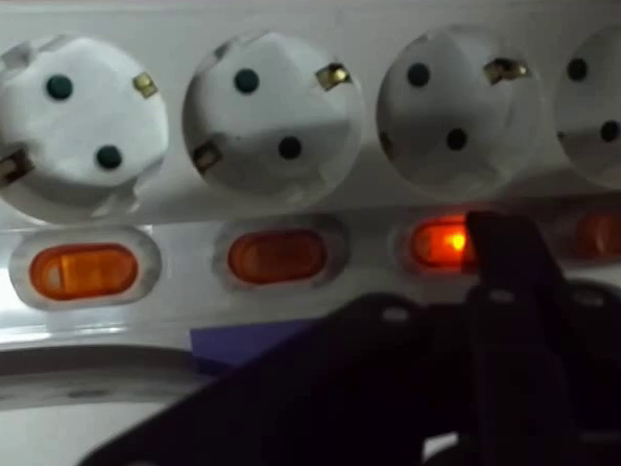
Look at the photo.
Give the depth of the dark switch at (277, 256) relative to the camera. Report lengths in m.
0.175 m.
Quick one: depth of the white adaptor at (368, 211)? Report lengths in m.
0.175 m.
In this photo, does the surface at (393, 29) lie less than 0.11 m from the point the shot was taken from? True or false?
False.
